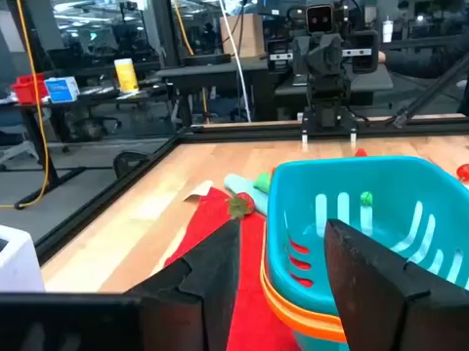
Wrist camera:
Quick one: fingertip distance to the red cloth at (260, 332) (m)? Answer: 0.187
Tool tip moves 0.6 metres along its heading. Still short of the small teal plastic basket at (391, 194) afterwards? (Y/N) Answer: N
Give me the side offset to the small teal plastic basket, measured from the fingertips. I need it in m. Count right as positive. Answer: 0.142
